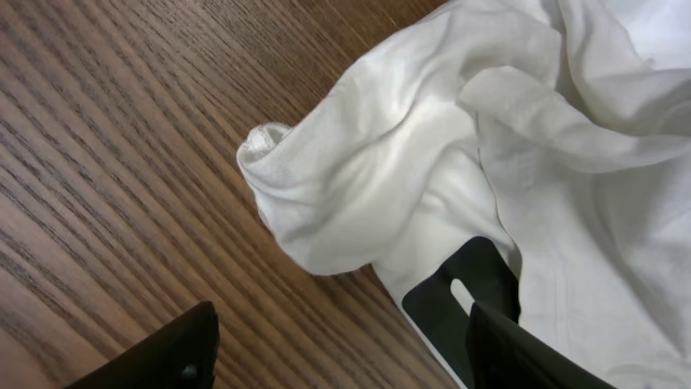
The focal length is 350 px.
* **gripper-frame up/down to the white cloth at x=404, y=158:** Up 2.6 centimetres
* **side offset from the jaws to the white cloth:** Right 2.3 centimetres
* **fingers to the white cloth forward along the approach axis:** 5.6 centimetres
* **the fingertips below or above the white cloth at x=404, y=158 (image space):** Below
